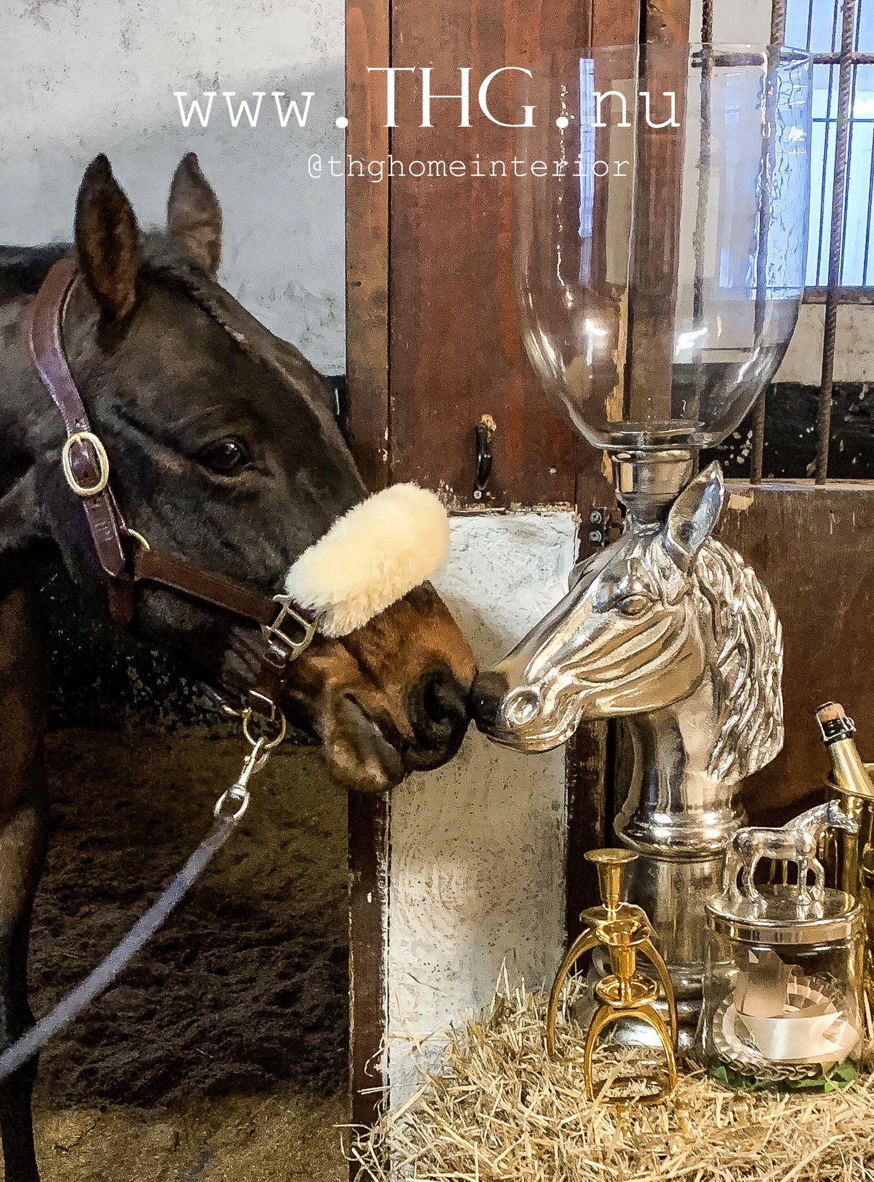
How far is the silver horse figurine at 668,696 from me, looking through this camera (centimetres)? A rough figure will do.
approx. 155 cm
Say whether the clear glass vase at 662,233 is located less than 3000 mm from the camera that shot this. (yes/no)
yes
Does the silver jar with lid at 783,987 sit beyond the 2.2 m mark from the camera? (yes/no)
no
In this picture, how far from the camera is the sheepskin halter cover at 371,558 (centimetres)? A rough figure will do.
approx. 146 cm
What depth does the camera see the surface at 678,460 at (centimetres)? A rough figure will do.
approx. 153 cm
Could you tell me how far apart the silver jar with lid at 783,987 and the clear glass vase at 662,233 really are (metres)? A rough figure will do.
approx. 0.73 m
